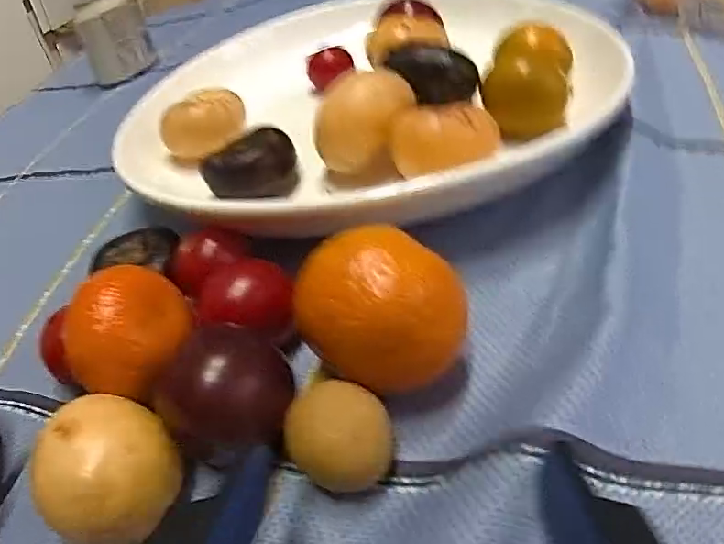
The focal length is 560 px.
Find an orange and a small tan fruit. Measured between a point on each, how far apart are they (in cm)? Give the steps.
Orange: pixel (381, 308), depth ≈ 13.7 cm
Small tan fruit: pixel (338, 435), depth ≈ 13.5 cm
Difference across the image ≈ 3.3 cm
Depth difference = 13.7 - 13.5 = 0.2 cm
Distance = √(difference across the image² + depth difference²) = √(3.3² + 0.2²) = 3.3 cm
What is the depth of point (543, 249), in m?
0.197
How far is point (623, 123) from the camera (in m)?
0.240
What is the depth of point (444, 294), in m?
0.143
